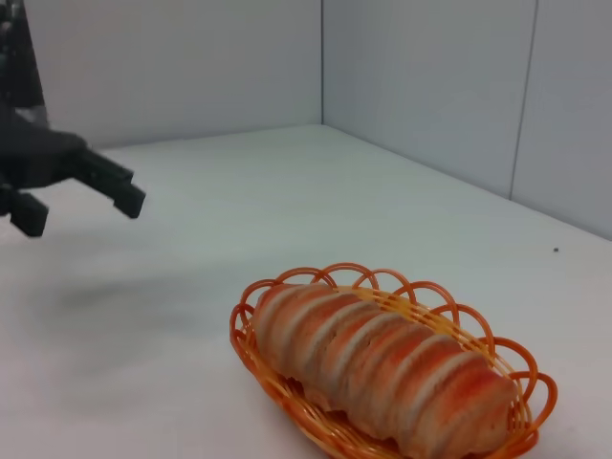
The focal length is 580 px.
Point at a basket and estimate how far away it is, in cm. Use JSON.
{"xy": [330, 430], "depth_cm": 27.5}
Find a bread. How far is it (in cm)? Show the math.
Position in the image: (404, 382)
Edges: (352, 422), (409, 321)
Size in the image = sqrt((409 - 352)**2 + (422 - 321)**2) = 116 px
Actual size ~ 5.4 cm
Depth = focal length * actual size / size in the image = 580 * 5.4 / 116 = 27.0 cm
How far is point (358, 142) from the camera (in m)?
0.85
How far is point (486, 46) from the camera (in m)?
0.60
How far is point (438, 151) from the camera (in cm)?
71.2
